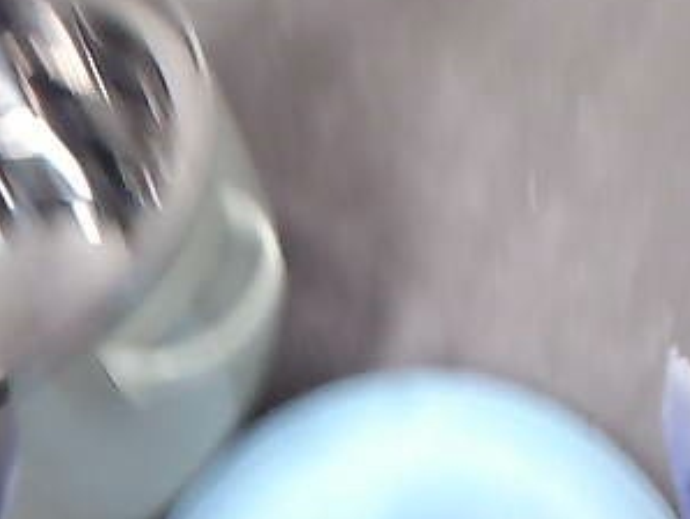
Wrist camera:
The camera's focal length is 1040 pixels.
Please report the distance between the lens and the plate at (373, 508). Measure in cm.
40.8 centimetres.
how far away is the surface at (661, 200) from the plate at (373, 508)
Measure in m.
0.191 metres.
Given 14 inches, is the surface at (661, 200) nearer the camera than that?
No.
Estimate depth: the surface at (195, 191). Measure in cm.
35.1 centimetres.
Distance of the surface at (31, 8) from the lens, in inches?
17.2 inches.
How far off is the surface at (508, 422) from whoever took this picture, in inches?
16.0 inches.
